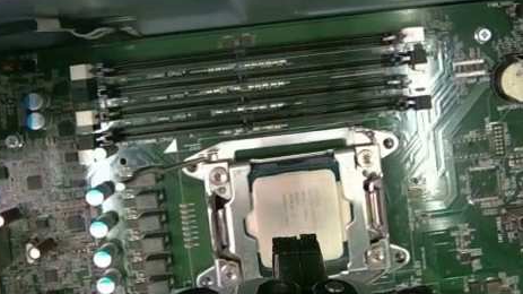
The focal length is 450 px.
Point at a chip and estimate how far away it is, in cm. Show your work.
Location: (298, 201)
Edges: (246, 223), (349, 211)
Size in pixels = sqrt((349 - 246)^2 + (223 - 211)^2) = 104 px
Actual size: about 4.8 cm
Depth = focal length * actual size / size in pixels = 450 * 4.8 / 104 = 20.8 cm
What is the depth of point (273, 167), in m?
0.208
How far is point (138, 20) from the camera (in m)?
0.188
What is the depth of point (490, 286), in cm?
21.8
